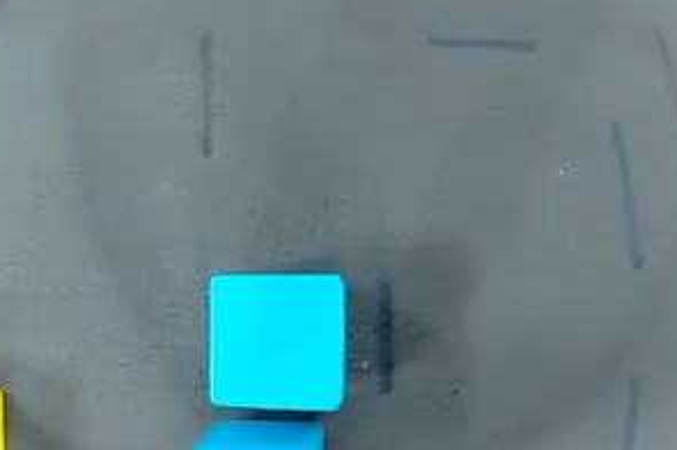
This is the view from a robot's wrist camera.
The plain blue cube at (274, 322): how wide, in inches? No need to be exact. Write numbers in words. one inch
From the camera, how far is the plain blue cube at (274, 322), in inches? No need to be exact. Write numbers in words. four inches
